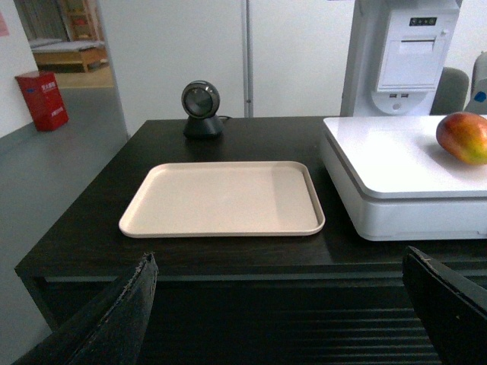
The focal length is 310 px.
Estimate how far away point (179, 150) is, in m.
0.694
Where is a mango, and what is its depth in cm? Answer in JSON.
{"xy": [462, 129], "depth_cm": 40.4}
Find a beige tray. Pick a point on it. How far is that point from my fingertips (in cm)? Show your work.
Where the fingertips would meet: pixel (277, 258), depth: about 10.0 cm
Beige tray: pixel (203, 199), depth: about 51.4 cm
Forward = object depth - fingertip depth = 51.4 - 10.0 = 41.4 cm
Right of the fingertips: about -8.9 cm
Down from the fingertips: about -0.6 cm
Total distance = sqrt(forward^2 + right^2 + down^2) = sqrt(41.4^2 + (-8.9)^2 + (-0.6)^2) = 42.4 cm
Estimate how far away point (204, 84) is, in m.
0.711
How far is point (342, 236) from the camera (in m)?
0.425
